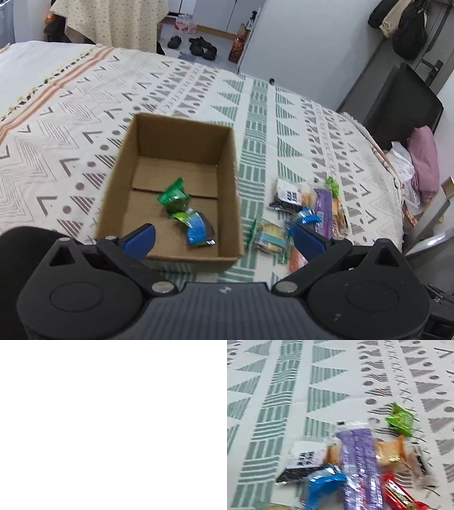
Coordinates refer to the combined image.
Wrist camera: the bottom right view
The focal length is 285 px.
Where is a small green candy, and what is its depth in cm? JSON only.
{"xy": [400, 418], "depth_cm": 37.1}
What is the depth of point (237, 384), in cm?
57.4
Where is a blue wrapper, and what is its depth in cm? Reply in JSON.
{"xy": [324, 485], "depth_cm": 29.9}
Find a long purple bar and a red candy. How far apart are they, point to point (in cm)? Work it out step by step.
Long purple bar: at (360, 472), depth ≈ 30.4 cm
Red candy: at (402, 500), depth ≈ 29.3 cm
Gap in the image plane ≈ 5.5 cm
Depth gap = 30.4 - 29.3 = 1.1 cm
Straight-line distance = √(gap in the image plane² + depth gap²) = √(5.5² + 1.1²) = 5.6 cm
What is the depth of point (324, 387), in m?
0.491
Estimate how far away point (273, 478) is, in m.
0.369
